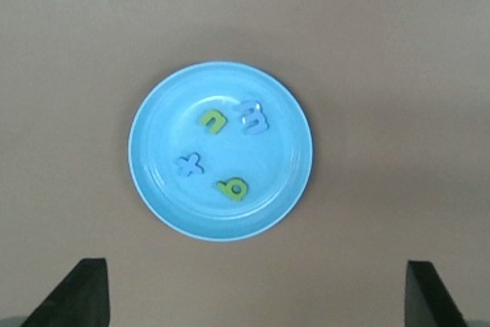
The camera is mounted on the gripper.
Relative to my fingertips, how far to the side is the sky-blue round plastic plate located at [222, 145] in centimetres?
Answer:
left by 6.5
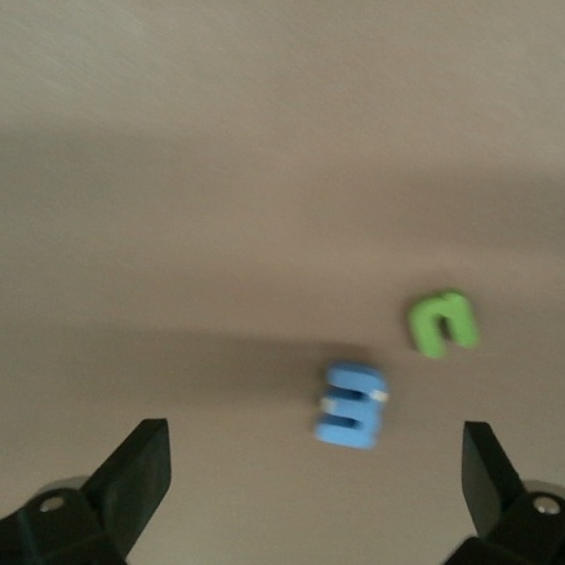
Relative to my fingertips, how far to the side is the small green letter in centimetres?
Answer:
right by 5.2
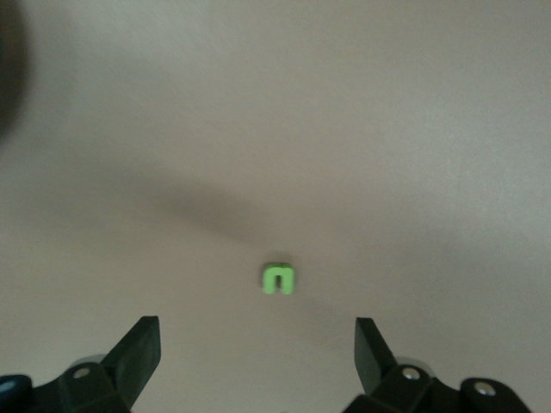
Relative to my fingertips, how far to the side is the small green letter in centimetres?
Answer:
right by 1.3
